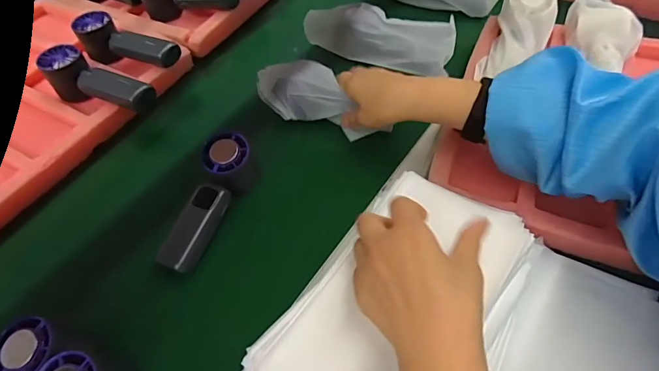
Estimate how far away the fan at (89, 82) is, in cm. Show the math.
Edge pixels: (40, 53), (150, 110)
Actual span ≈ 16.0 cm
Span in pixels = √((150 − 40)² + (110 − 53)²) = 124 px
Focal length ≈ 420 px
Depth = focal length × actual span ÷ span in pixels = 420 × 16.0 ÷ 124 = 54.2 cm
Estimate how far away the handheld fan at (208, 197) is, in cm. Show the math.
Edge pixels: (241, 134), (181, 273)
Actual span ≈ 15.7 cm
Span in pixels = √((241 − 181)² + (273 − 134)²) = 151 px
Depth = focal length × actual span ÷ span in pixels = 420 × 15.7 ÷ 151 = 43.7 cm
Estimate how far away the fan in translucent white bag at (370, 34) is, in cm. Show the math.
Edge pixels: (303, 26), (454, 48)
Actual span ≈ 21.3 cm
Span in pixels = √((454 − 303)² + (48 − 26)²) = 153 px
Depth = focal length × actual span ÷ span in pixels = 420 × 21.3 ÷ 153 = 58.5 cm
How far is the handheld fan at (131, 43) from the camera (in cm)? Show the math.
Edge pixels: (71, 23), (169, 67)
Actual span ≈ 14.8 cm
Span in pixels = √((169 − 71)² + (67 − 23)²) = 107 px
Depth = focal length × actual span ÷ span in pixels = 420 × 14.8 ÷ 107 = 58.1 cm
